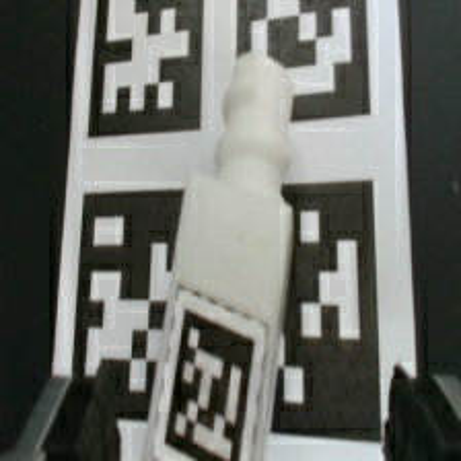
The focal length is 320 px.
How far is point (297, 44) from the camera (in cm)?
12.1
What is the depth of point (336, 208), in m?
0.111
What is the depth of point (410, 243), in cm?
10.6
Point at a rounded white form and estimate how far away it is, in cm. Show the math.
Position in the image: (254, 151)
Endpoints: (224, 117), (287, 126)
Span in pixels = √((287 − 224)² + (126 − 117)²) = 64 px
True span ≈ 2.0 cm
Distance from the camera = focal length × true span ÷ span in pixels = 320 × 2.0 ÷ 64 = 10.0 cm
